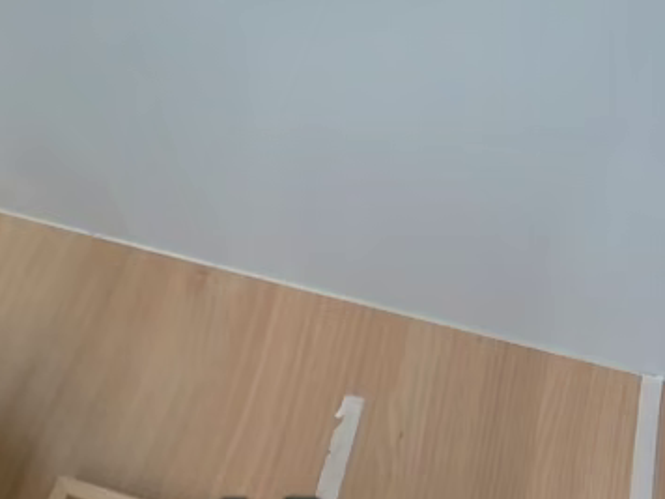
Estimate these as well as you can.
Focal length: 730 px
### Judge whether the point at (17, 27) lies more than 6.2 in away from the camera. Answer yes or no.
Yes.

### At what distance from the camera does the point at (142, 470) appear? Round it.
Approx. 38 cm.

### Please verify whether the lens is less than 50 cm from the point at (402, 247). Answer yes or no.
Yes.

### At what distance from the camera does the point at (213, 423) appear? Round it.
Approx. 39 cm.

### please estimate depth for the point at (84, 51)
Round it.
Approx. 32 cm.

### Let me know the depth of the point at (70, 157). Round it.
Approx. 39 cm.

